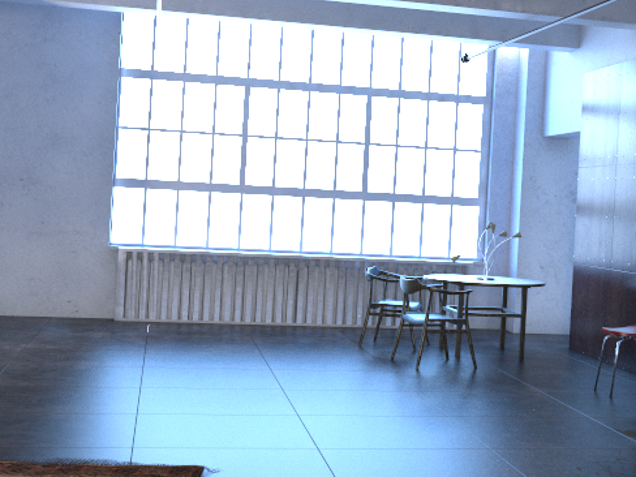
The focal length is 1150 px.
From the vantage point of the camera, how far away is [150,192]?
46.9 ft

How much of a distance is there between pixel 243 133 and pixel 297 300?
7.09 feet

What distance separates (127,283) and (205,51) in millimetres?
2956

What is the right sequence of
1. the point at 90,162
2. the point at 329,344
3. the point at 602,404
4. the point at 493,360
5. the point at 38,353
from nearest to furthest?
the point at 602,404 → the point at 38,353 → the point at 493,360 → the point at 329,344 → the point at 90,162

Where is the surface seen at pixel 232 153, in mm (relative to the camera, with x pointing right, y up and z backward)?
(-1037, 1052, -14393)

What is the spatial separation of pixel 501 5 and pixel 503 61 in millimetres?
3724

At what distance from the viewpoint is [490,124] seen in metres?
14.8

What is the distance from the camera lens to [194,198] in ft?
47.1

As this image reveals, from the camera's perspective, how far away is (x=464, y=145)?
1476cm

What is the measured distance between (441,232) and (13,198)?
204 inches

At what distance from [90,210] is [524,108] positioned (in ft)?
17.8

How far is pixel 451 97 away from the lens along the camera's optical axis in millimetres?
14704

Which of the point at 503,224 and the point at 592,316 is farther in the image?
the point at 503,224

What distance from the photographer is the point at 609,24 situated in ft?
37.0

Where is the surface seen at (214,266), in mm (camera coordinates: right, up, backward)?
(-1224, -332, -14099)

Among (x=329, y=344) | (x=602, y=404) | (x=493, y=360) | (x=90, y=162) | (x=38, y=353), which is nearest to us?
(x=602, y=404)

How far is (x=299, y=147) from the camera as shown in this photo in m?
14.5

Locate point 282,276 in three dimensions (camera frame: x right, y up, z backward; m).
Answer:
(-0.42, -0.46, -14.17)

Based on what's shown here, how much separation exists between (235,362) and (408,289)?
1.76 m

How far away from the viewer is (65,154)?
1403 centimetres

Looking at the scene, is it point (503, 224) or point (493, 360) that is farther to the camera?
point (503, 224)

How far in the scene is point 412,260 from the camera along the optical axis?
1440 centimetres

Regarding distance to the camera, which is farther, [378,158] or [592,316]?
[378,158]
